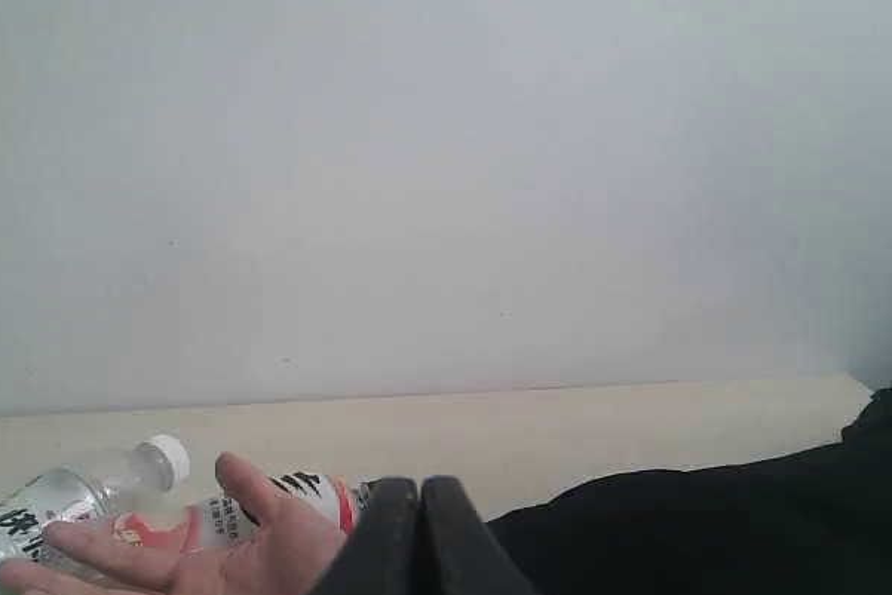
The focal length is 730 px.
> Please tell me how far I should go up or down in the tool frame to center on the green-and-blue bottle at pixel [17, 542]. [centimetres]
Go 19.0 centimetres down.
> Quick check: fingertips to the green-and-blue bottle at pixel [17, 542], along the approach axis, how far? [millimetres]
257 millimetres along the approach axis.
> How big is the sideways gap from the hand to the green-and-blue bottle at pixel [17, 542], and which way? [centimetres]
Around 22.5 centimetres left.
